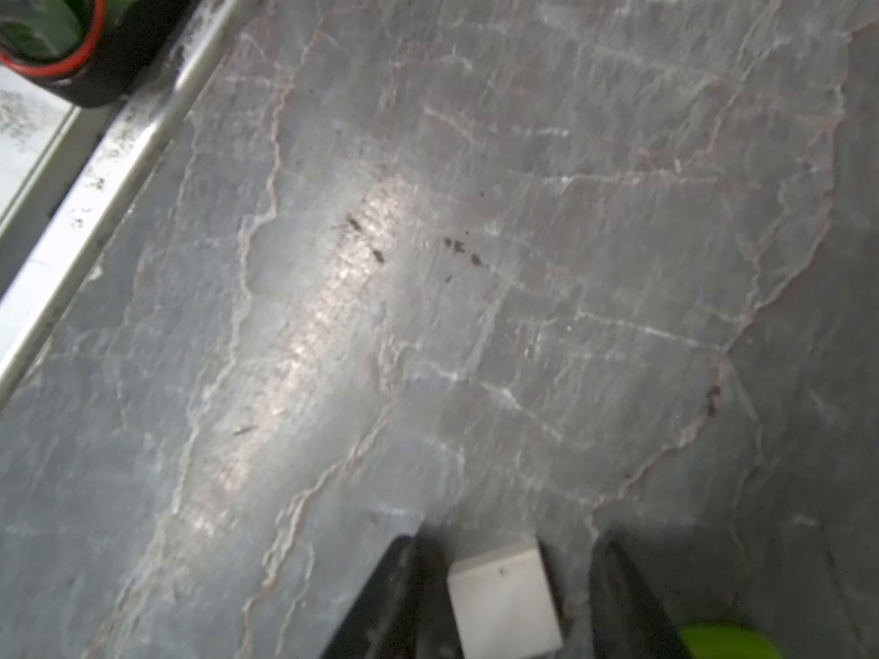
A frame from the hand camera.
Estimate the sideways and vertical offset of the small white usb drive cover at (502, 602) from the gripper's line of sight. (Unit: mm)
left: 2 millimetres, then down: 5 millimetres
